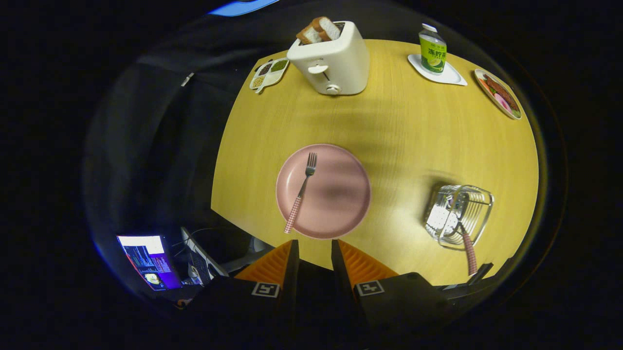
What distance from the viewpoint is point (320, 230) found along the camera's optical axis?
0.314 metres

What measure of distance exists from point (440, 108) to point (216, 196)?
2.424 ft

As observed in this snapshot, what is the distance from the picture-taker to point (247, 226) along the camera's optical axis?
0.429m

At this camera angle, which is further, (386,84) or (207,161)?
(207,161)

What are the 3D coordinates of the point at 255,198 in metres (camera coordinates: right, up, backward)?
(-0.168, -0.055, -0.419)

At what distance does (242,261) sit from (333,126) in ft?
4.422

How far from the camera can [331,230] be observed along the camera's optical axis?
30.4cm

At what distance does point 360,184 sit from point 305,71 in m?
0.279

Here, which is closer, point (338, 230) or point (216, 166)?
point (338, 230)

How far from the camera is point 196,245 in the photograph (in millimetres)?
635

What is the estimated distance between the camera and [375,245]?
0.906ft

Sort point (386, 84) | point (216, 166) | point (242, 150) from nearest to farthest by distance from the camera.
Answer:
point (386, 84)
point (242, 150)
point (216, 166)

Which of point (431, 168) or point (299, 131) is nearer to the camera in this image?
point (431, 168)

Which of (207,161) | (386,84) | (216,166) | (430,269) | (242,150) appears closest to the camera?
(430,269)

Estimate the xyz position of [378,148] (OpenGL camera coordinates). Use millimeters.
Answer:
(121, 72, -287)

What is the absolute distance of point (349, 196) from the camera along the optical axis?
0.301 metres

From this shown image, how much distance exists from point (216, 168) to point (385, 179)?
562 mm

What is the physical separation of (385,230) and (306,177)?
0.671 feet

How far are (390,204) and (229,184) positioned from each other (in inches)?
18.62

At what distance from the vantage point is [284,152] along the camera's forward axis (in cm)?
38.5

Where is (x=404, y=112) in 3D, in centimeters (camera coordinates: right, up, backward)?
(18.2, 16.4, -26.3)

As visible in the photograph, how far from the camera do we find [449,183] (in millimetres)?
220

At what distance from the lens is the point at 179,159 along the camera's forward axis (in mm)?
651
